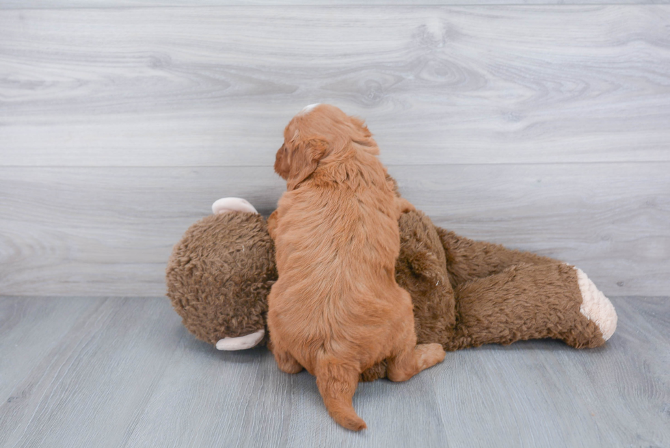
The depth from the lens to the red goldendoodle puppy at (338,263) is 67.1 centimeters.
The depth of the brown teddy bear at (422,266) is 76.0 centimeters.
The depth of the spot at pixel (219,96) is 83.8 centimeters.
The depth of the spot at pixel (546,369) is 75.8 centimeters.
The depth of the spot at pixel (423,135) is 84.8 centimeters.
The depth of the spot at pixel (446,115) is 84.2 centimeters.
